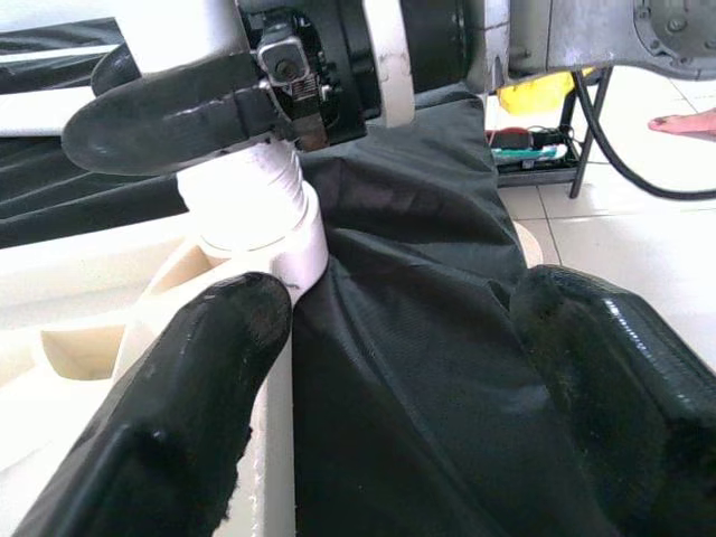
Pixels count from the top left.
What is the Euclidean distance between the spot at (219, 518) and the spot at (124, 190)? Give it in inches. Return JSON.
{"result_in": 9.9}

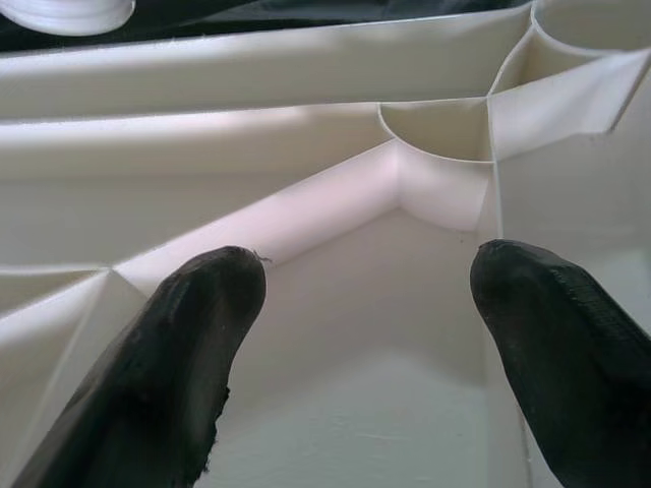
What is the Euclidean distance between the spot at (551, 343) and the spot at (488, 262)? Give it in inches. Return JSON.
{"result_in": 1.2}

